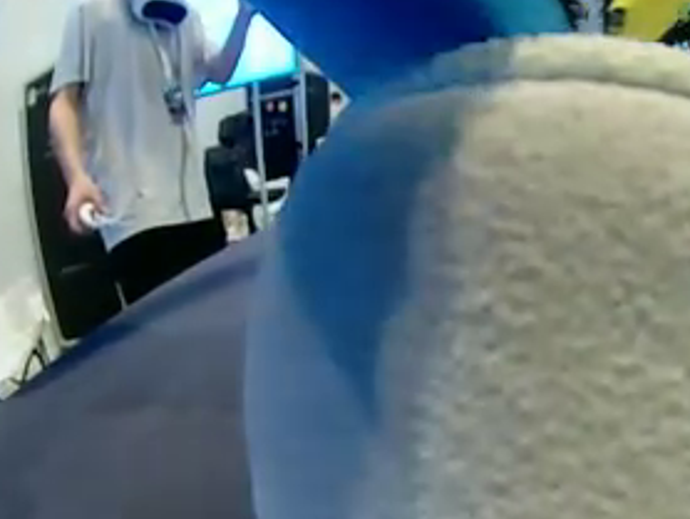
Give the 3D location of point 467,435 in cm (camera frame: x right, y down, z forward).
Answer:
(1.0, 1.5, 4.1)

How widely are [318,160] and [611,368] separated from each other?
38 mm

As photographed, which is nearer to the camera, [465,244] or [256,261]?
[465,244]

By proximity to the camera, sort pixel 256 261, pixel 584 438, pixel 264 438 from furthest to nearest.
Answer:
1. pixel 256 261
2. pixel 264 438
3. pixel 584 438

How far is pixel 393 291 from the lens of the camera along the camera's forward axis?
48mm

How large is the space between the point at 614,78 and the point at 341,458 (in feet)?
0.150

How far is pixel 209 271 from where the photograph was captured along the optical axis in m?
0.605

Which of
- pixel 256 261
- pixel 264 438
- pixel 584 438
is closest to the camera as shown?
pixel 584 438

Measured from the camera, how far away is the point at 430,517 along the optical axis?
4.1 cm

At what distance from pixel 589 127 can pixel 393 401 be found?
30mm

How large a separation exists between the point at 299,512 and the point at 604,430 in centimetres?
3.4

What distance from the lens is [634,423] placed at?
36 millimetres

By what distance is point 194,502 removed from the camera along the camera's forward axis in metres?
0.187

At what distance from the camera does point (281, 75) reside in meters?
2.059

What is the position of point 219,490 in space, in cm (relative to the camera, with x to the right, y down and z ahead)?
(-5.6, 8.5, 19.2)

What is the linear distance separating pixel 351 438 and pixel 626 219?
3.2 cm

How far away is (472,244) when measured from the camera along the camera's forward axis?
0.045 m

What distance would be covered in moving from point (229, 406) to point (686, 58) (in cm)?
25.6

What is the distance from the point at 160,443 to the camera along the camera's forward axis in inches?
9.38

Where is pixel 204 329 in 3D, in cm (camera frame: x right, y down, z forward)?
(-11.1, 4.7, 39.7)

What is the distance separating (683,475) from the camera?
0.111 feet

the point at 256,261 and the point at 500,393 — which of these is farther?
the point at 256,261
